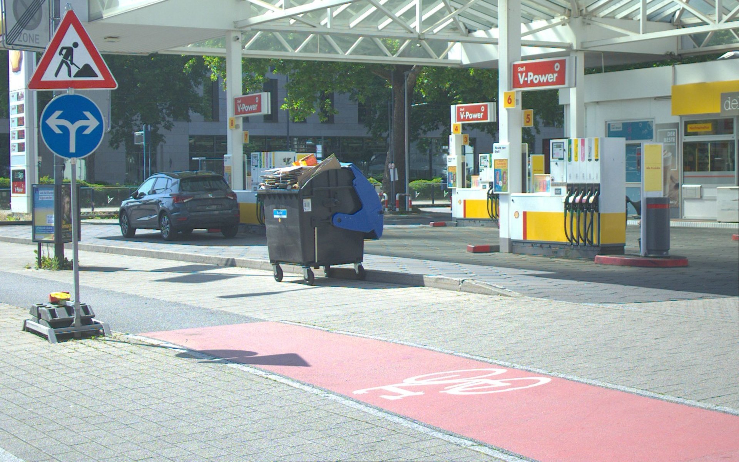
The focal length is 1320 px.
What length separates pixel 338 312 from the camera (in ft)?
44.9

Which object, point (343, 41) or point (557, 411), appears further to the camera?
point (343, 41)

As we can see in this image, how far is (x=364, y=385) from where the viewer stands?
9472 mm

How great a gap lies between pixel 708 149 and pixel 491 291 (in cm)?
2325

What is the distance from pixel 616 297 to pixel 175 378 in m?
6.54

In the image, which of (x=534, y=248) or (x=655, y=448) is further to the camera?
(x=534, y=248)

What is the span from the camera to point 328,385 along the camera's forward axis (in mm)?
9510

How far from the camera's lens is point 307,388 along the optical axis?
9391 millimetres

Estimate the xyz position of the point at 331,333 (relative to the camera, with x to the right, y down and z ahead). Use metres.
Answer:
(-0.33, 0.98, 12.14)

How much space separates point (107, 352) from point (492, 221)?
24014 mm

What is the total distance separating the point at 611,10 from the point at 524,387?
30.1m

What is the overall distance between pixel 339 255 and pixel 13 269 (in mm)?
7269

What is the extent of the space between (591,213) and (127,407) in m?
13.4

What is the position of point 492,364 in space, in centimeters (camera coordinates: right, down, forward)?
(97, 105, 1014)

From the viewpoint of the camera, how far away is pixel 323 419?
819 centimetres

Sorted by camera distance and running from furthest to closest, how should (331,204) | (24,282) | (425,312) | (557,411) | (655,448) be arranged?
(24,282) → (331,204) → (425,312) → (557,411) → (655,448)

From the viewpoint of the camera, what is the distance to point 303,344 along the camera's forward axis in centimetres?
1166

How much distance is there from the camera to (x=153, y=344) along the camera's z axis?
11618mm

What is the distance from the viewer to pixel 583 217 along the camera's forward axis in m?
21.4

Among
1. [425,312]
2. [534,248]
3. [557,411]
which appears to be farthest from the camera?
[534,248]

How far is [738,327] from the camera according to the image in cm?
1148

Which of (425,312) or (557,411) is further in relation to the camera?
(425,312)

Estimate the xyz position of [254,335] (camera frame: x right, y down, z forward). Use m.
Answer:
(-1.03, 0.99, 12.09)
